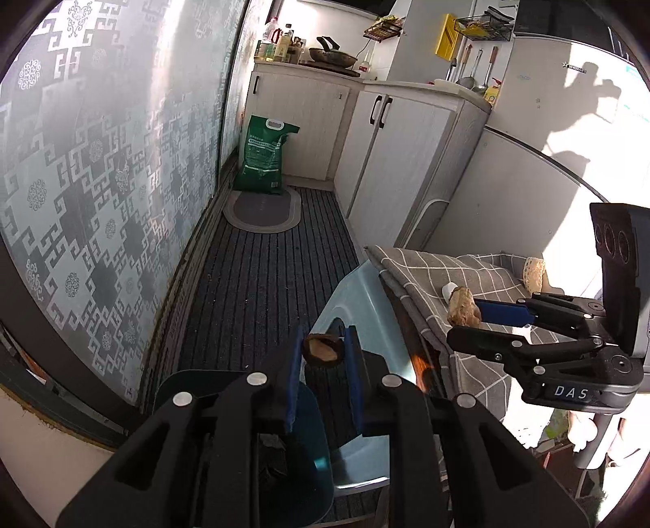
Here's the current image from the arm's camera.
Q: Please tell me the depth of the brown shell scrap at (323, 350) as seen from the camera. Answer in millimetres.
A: 113
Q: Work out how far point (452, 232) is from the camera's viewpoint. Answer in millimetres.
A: 560
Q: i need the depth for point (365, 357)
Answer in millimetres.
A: 94
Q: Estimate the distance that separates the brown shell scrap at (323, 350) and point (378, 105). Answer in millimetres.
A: 1010
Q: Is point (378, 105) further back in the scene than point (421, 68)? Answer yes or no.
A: no
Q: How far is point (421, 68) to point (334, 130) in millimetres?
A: 667
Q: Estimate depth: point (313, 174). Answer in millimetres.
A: 1416
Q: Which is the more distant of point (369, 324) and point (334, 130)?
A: point (334, 130)
